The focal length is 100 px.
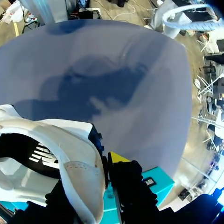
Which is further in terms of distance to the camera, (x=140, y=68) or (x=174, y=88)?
(x=174, y=88)

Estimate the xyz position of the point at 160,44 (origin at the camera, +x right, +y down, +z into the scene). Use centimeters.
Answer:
(21.8, -28.5, 31.4)

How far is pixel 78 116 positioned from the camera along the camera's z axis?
0.274 meters

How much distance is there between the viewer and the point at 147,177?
13.93 inches

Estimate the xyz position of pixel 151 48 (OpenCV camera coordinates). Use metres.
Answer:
(0.157, -0.245, 0.303)

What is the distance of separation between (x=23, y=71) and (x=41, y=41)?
0.114 metres

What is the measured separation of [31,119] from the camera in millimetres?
233

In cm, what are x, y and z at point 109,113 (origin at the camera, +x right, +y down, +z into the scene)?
(-0.8, 0.5, 29.9)

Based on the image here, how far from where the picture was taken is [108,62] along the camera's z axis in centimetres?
27.3

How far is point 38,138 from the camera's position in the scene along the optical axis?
0.062 m

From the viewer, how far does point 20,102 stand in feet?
0.699

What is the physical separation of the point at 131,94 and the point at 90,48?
19.5 centimetres

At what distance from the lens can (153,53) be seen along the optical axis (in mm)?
310

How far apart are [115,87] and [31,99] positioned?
0.266 m

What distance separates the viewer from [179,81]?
369mm

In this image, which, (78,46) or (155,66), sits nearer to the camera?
(78,46)

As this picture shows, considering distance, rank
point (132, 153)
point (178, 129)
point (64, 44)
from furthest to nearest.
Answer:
point (178, 129), point (132, 153), point (64, 44)

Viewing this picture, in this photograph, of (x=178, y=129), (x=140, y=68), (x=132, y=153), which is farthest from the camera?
(x=178, y=129)

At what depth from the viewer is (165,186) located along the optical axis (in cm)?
27.2

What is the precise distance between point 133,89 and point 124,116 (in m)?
0.090

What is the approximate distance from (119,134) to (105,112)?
0.292 feet

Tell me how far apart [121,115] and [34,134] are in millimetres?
266

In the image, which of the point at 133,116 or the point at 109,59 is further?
the point at 133,116
